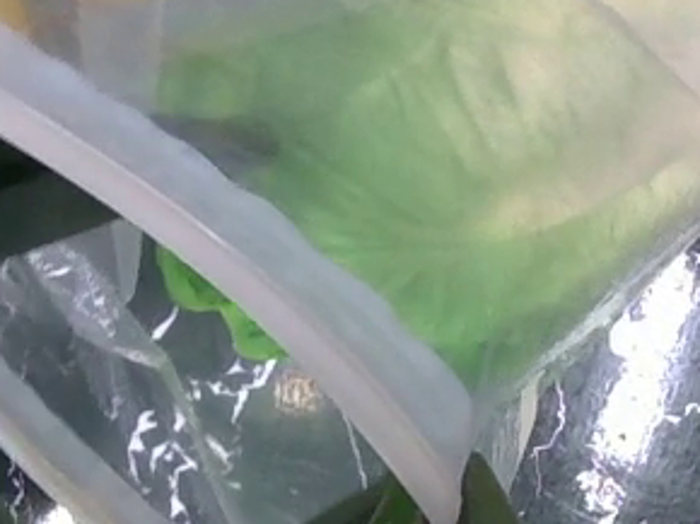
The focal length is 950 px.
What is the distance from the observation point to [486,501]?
11.5 cm

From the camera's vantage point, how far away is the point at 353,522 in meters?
0.111

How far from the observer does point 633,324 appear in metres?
0.318

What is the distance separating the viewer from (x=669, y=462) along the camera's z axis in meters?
0.326

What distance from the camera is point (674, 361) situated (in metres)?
0.316

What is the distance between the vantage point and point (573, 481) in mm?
341

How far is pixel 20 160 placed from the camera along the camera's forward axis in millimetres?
157

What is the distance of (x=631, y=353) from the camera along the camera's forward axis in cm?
32.1
